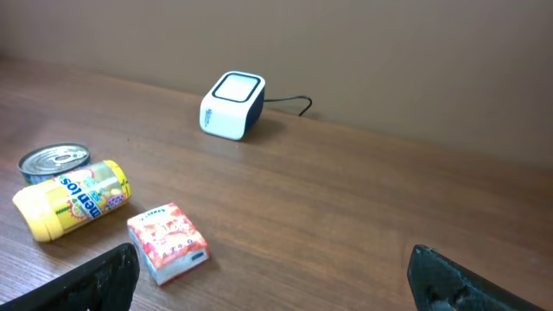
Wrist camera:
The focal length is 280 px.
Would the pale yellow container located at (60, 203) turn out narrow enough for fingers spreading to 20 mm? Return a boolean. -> False
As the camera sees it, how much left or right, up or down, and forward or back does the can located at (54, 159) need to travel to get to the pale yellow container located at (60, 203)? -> 71 mm to the right, 41 mm down, 82 mm back
